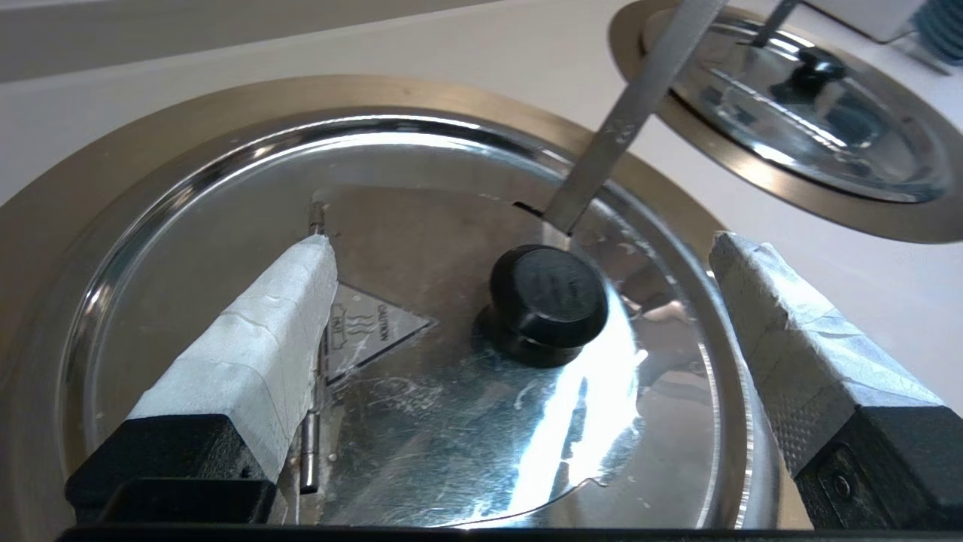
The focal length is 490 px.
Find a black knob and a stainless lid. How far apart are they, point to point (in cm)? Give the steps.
Black knob: pixel (550, 306), depth ~ 17.4 cm
Stainless lid: pixel (606, 441), depth ~ 17.2 cm
Difference in the image plane ~ 5.2 cm
Depth difference = 17.4 - 17.2 = 0.2 cm
Straight-line distance = sqrt(difference in the image plane**2 + depth difference**2) = sqrt(5.2**2 + 0.2**2) = 5.2 cm
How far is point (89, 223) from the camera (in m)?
0.171
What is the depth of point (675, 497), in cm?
16.4
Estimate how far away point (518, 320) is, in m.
0.173
